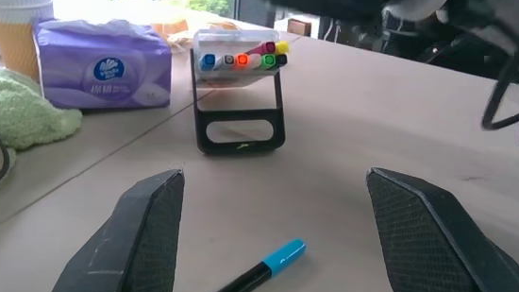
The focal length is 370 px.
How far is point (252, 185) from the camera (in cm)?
29.1
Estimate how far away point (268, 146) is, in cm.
32.5
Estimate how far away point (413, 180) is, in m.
0.086
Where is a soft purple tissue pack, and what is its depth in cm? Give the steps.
Pixel: (111, 64)
Edge pixels: (40, 64), (171, 64)
Apparent size = 171 − 40 = 131 px
True size ≈ 11.4 cm
Distance from the camera = focal length × true size ÷ apparent size = 370 × 11.4 ÷ 131 = 32.2 cm
